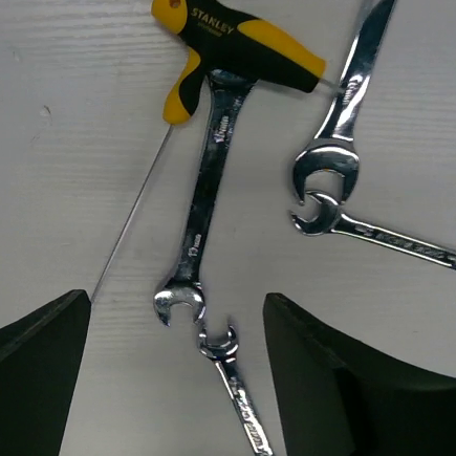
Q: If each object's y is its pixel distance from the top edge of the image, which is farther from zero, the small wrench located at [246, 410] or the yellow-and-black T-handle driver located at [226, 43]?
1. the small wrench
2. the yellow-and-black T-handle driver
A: 1
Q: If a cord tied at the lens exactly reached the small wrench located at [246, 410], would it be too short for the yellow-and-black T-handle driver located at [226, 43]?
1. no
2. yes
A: 1
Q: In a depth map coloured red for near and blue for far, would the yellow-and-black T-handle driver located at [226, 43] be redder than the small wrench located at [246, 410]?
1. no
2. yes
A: 2
